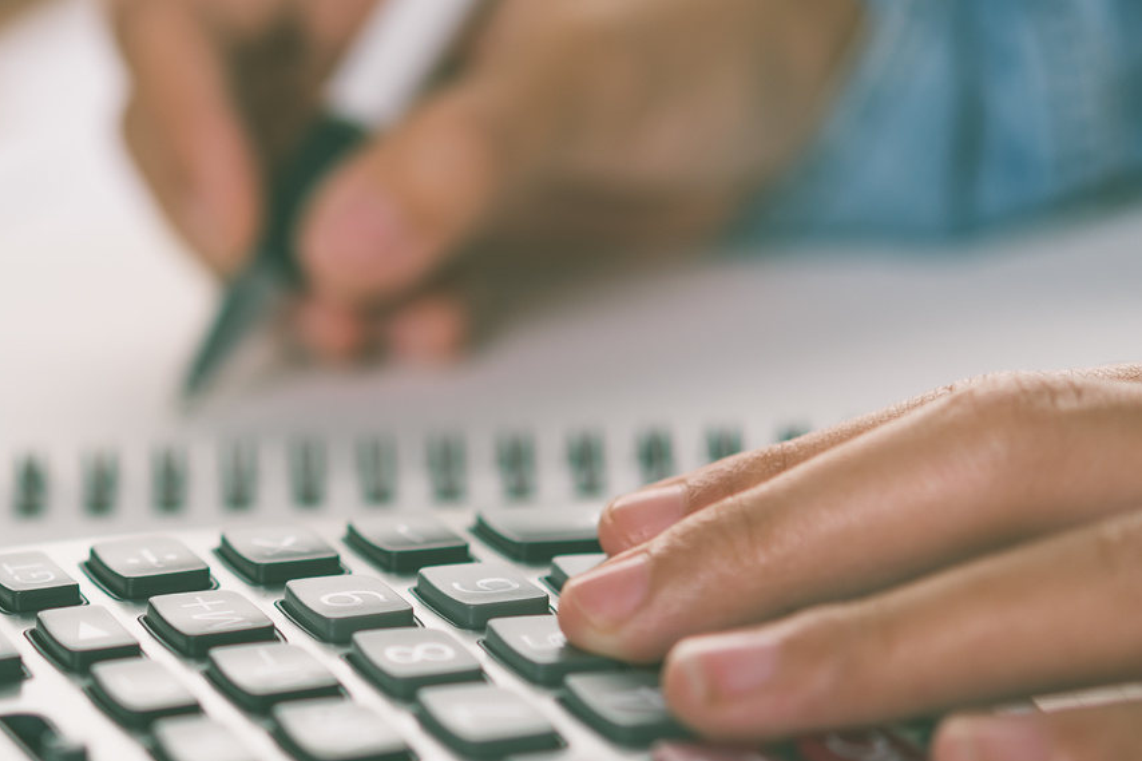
(1) Camera distance of the number key at pixel column 487, row 721? A rough figure will do. Say it as you would aloud.
Solution: twenty-seven centimetres
